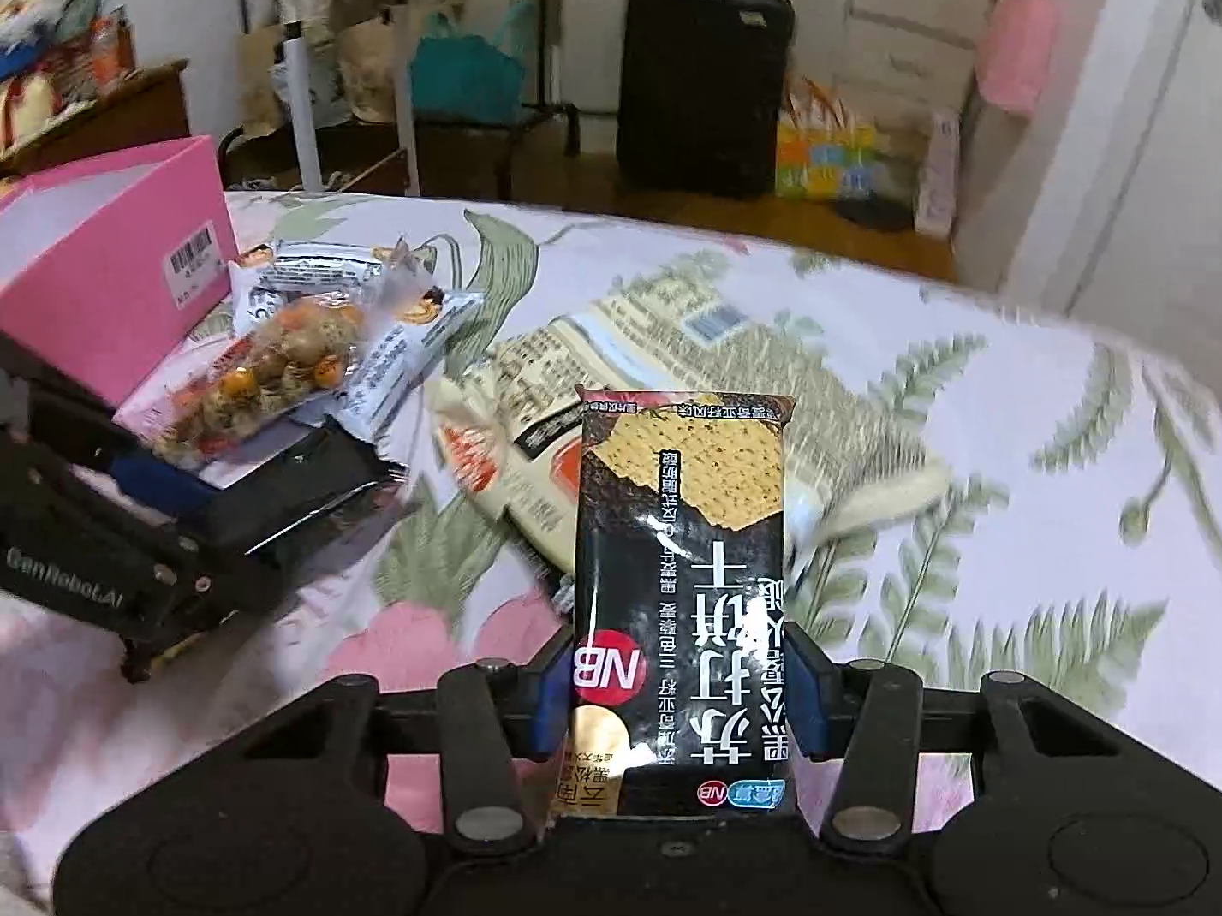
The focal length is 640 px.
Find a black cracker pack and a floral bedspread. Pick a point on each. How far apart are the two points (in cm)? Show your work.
Black cracker pack: at (685, 578), depth: about 13.7 cm
Floral bedspread: at (1027, 501), depth: about 26.6 cm
Gap in the image plane: about 16.1 cm
Depth gap = 26.6 - 13.7 = 12.9 cm
Total distance = sqrt(gap in the image plane^2 + depth gap^2) = sqrt(16.1^2 + 12.9^2) = 20.6 cm
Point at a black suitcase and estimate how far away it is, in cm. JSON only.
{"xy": [700, 72], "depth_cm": 118.3}
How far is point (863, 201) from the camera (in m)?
1.49
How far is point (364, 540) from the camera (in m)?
0.22
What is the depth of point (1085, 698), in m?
0.20
